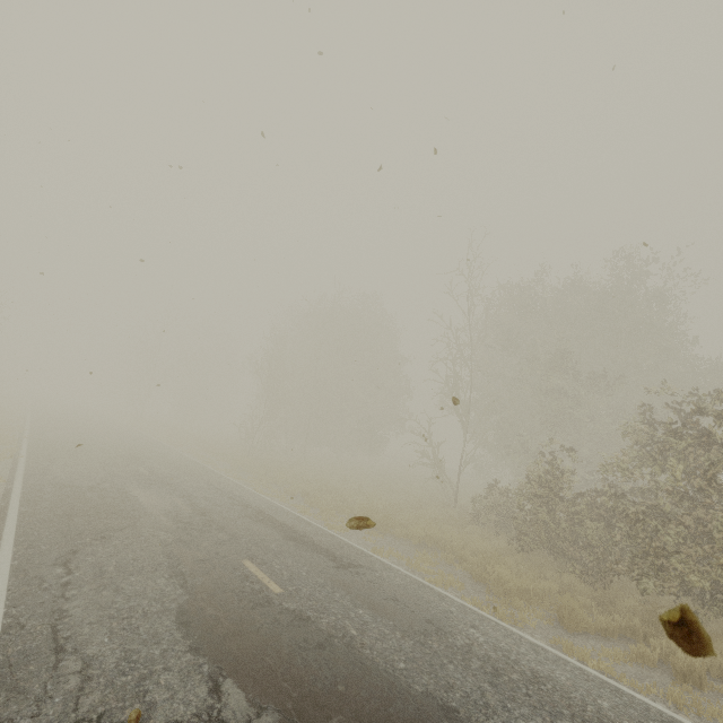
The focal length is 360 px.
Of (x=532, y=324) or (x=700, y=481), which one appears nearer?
(x=700, y=481)

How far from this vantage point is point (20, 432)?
64.0 feet

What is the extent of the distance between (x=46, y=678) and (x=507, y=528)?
1466 centimetres

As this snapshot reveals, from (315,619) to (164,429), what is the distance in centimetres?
3451

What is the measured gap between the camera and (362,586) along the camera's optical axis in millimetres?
7184

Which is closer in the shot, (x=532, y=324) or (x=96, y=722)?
(x=96, y=722)

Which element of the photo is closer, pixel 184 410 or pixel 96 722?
pixel 96 722

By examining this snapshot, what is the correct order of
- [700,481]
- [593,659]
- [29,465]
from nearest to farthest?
1. [593,659]
2. [700,481]
3. [29,465]

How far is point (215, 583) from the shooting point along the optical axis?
6223mm

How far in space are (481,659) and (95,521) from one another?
27.5ft

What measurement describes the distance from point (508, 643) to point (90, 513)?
30.9ft

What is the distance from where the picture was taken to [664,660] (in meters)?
6.87

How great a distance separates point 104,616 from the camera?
4.89 m

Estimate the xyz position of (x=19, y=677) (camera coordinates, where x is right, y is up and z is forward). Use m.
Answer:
(-3.53, -3.26, 3.73)

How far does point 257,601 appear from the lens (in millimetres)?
5855

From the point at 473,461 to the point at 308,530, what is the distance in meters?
25.0

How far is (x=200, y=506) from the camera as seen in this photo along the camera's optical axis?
35.2 ft

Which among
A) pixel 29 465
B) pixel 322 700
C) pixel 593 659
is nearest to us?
pixel 322 700

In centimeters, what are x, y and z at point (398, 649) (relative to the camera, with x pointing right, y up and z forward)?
(53, -416, 523)

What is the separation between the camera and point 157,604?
5328 millimetres

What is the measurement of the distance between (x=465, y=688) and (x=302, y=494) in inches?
482

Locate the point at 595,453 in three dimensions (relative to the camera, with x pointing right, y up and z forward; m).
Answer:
(13.67, -5.37, 21.08)

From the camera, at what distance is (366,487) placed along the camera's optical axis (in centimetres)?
2231
